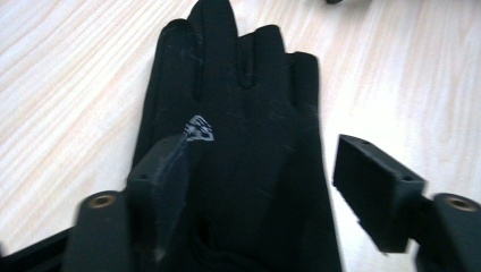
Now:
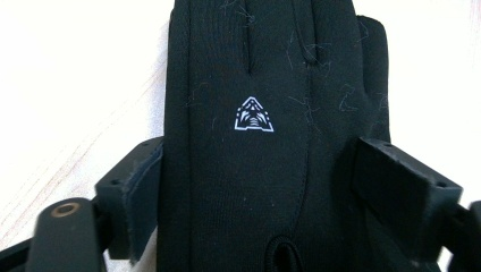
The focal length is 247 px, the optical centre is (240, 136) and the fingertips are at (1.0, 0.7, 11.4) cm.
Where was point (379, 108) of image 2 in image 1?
[308, 116]
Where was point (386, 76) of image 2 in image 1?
[316, 92]
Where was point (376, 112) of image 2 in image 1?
[305, 119]
